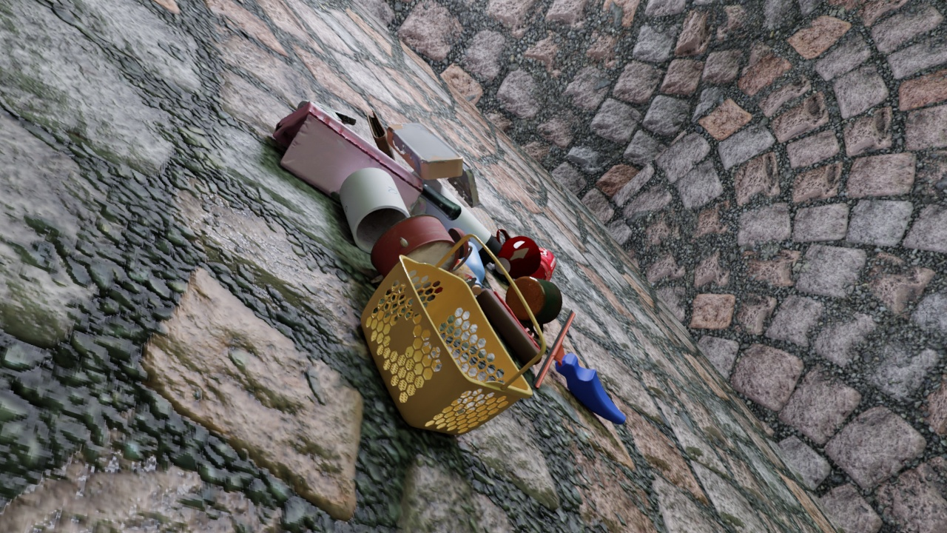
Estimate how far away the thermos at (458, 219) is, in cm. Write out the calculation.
Opposite edges: (422, 191), (501, 247)
Actual size across the line of sight ~ 18.5 cm
Apparent size = sqrt((501 - 422)**2 + (247 - 191)**2) = 97 px
Focal length ~ 680 px
Depth = focal length * actual size / apparent size = 680 * 18.5 / 97 = 129.7 cm
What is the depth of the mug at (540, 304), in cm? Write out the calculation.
Opposite edges: (505, 301), (562, 301)
Actual size across the line of sight ~ 10.5 cm
Apparent size = 562 - 505 = 57 px
Depth = focal length * actual size / apparent size = 680 * 10.5 / 57 = 125.3 cm
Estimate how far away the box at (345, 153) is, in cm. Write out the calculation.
Opposite edges: (284, 118), (409, 208)
Actual size across the line of sight ~ 23.2 cm
Apparent size = sqrt((409 - 284)**2 + (208 - 118)**2) = 154 px
Depth = focal length * actual size / apparent size = 680 * 23.2 / 154 = 102.4 cm
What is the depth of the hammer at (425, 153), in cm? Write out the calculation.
Opposite edges: (276, 137), (475, 183)
Actual size across the line of sight ~ 35.2 cm
Apparent size = sqrt((475 - 276)**2 + (183 - 137)**2) = 204 px
Depth = focal length * actual size / apparent size = 680 * 35.2 / 204 = 117.3 cm
